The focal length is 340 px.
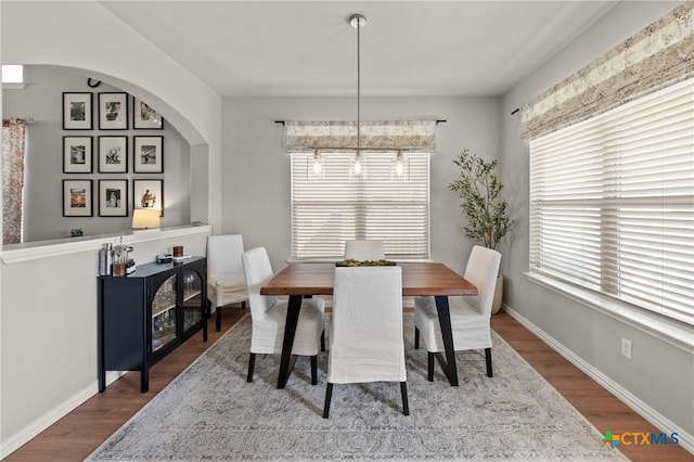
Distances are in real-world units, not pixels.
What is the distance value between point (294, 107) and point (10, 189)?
11.0 ft

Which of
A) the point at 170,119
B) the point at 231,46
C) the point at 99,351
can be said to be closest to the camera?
the point at 99,351

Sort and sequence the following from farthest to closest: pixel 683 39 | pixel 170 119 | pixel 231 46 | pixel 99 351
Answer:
pixel 170 119 > pixel 231 46 > pixel 99 351 > pixel 683 39

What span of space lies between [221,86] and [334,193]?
1.80m

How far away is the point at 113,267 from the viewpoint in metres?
2.38

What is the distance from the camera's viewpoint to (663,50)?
6.25 ft

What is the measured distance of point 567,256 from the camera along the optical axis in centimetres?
296

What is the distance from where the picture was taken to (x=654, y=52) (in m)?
1.96

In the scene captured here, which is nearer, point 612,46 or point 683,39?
point 683,39

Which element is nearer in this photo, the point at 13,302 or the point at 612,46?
the point at 13,302

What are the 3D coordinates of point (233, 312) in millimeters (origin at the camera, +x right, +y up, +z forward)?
(-1386, -1002, 4172)

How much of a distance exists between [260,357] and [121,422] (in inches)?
42.0

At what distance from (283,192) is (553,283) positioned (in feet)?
10.2

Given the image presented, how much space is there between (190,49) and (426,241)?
3.25m

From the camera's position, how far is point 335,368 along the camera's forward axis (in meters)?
2.01

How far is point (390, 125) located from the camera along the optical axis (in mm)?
4176

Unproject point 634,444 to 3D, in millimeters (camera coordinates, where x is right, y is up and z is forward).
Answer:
(1543, -1142, 1827)

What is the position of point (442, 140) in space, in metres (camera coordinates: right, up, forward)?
(1.20, 1.13, 4.27)

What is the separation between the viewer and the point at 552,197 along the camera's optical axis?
3184 millimetres

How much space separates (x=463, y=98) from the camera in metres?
4.25

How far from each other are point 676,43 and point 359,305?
2.22 m

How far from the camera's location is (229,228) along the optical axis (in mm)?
4359

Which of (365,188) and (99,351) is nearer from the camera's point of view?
(99,351)
